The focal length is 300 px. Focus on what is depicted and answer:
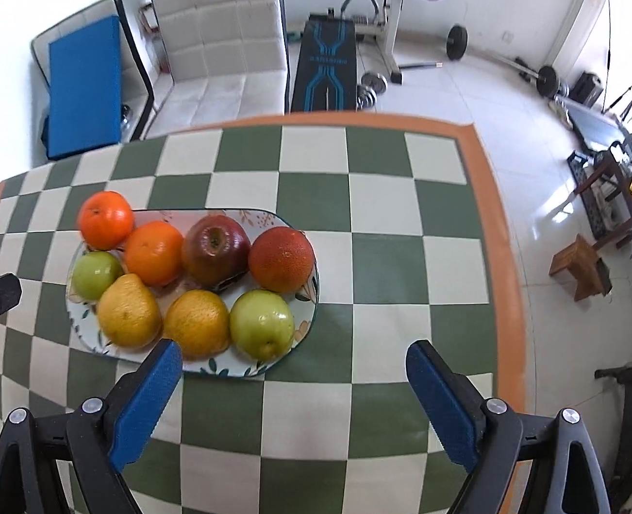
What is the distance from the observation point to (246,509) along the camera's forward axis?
208 millimetres

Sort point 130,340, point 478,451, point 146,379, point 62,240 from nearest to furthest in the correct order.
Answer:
point 478,451
point 146,379
point 130,340
point 62,240

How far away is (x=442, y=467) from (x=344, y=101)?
1.337 meters

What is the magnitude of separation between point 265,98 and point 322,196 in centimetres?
63.9

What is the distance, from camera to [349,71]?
124.3cm

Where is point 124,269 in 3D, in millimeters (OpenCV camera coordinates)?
(-193, 13, 257)

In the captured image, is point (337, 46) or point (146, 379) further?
point (337, 46)

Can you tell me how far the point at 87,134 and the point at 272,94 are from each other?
60.1 centimetres

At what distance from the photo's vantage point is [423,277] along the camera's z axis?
298 millimetres

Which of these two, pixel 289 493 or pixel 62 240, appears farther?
pixel 62 240

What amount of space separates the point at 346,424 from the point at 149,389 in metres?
0.215

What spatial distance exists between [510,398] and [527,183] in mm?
1481

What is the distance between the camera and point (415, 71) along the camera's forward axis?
1.547 metres

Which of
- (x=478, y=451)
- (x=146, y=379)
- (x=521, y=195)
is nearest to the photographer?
(x=478, y=451)

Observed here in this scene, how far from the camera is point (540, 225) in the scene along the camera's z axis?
3.883 ft

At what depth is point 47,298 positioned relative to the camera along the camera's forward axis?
269 mm

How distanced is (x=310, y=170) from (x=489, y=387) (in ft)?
1.030

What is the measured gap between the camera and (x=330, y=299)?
28.6 cm

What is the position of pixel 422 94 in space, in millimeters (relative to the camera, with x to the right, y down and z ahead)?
(624, -918, 1455)

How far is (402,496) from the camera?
0.217 meters

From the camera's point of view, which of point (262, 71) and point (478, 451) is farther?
point (262, 71)

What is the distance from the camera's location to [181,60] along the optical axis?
0.764 m

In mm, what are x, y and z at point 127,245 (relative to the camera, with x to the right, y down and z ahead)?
(-177, -12, 243)
